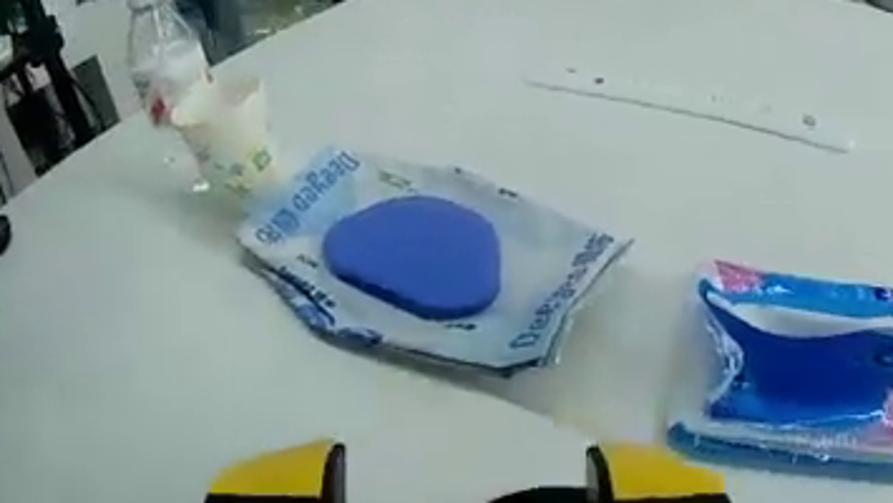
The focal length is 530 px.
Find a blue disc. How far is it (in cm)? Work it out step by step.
Pixel: (421, 255)
Endpoints: (325, 257), (499, 257)
Size in pixels = 499 − 325 = 174 px
Actual size ≈ 9.8 cm
Distance = focal length × actual size ÷ size in pixels = 530 × 9.8 ÷ 174 = 29.9 cm
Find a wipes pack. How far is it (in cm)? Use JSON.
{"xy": [554, 257], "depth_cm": 27.3}
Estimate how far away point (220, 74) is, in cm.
62.2
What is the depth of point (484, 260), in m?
0.274
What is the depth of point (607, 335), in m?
0.243
